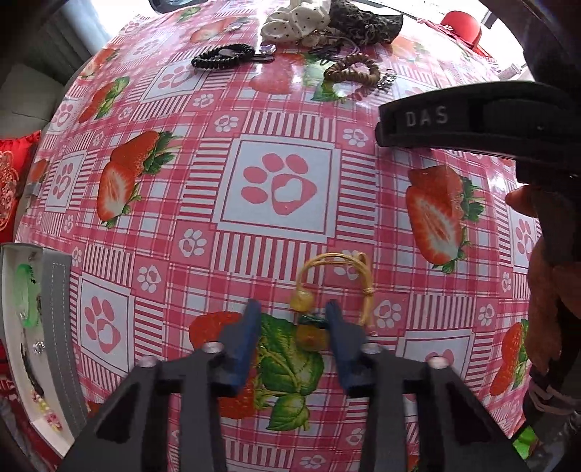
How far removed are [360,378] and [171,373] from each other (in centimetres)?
6.4

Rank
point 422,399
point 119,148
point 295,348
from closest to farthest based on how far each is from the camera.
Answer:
point 422,399
point 295,348
point 119,148

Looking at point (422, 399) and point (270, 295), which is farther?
point (270, 295)

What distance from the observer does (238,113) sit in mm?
147

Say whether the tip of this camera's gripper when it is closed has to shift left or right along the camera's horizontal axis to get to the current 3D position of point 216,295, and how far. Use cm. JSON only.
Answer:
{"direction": "left", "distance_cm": 4.5}

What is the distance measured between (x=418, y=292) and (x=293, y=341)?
8.6 centimetres

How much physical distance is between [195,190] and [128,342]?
0.396 feet

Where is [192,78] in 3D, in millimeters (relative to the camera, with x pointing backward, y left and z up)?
(-156, 98, 165)

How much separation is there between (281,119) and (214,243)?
0.101 meters

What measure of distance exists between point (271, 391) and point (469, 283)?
0.523 feet

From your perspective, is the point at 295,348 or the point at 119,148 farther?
the point at 119,148

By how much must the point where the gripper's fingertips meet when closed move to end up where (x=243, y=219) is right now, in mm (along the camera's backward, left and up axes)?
(-3, 30, 52)

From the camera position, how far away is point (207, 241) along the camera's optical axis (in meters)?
0.131

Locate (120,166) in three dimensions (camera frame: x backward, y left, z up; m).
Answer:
(-0.140, 0.147, 0.070)

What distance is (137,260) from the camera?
0.420ft

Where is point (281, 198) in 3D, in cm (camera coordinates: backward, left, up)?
(-13.6, 0.7, 3.0)

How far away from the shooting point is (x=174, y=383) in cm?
6.0

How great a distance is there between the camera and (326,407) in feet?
0.380

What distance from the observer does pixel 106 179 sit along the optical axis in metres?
0.138

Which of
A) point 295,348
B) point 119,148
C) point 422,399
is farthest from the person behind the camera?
point 119,148

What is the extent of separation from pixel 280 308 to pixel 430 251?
0.106 metres

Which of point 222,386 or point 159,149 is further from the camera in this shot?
point 159,149

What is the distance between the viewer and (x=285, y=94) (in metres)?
0.152

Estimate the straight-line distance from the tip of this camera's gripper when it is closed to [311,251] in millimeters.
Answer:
35

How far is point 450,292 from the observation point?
5.02 inches

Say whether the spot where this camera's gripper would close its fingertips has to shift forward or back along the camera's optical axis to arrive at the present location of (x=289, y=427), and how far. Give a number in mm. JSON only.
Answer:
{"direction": "back", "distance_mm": 18}

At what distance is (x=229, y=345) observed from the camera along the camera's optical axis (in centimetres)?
8.0
